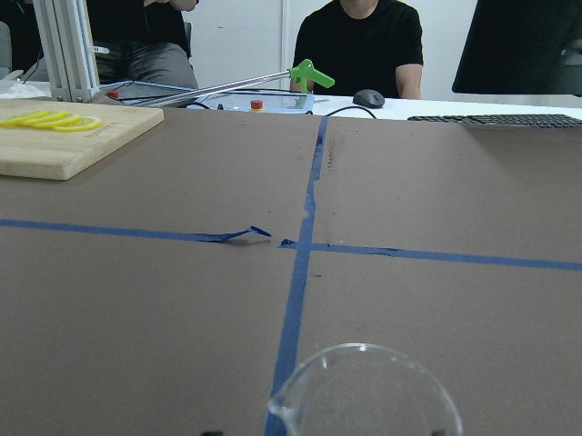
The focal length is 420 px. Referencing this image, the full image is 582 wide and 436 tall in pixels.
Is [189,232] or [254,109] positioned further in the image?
[254,109]

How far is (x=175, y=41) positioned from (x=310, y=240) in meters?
1.589

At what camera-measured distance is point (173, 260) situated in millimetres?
295

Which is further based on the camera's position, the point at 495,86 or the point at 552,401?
the point at 495,86

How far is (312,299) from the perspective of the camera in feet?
0.856

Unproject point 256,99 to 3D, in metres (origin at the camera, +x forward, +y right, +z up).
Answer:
(1.105, -0.093, 0.308)

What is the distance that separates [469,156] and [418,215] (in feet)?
0.651

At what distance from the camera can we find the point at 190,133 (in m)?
0.564

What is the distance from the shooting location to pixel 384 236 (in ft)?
1.095

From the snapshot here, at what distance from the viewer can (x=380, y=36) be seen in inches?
59.06

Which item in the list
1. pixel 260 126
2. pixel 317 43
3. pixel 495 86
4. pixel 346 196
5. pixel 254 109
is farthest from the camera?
pixel 317 43

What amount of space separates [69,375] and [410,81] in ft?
4.862

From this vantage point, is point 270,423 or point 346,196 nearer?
point 270,423

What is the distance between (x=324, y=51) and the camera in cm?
156.0

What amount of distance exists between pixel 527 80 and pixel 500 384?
65.6cm

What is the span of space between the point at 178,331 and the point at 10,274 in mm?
130

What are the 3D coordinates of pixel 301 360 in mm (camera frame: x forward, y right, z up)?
(217, 5, -74)

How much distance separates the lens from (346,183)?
42.9 cm

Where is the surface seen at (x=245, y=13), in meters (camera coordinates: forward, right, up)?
(2.374, -0.261, 1.151)

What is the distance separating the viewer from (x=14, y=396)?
0.191 m

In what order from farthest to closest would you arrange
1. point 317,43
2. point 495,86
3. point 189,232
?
1. point 317,43
2. point 495,86
3. point 189,232

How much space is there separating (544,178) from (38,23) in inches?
28.09

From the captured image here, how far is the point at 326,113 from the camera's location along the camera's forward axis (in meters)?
1.134
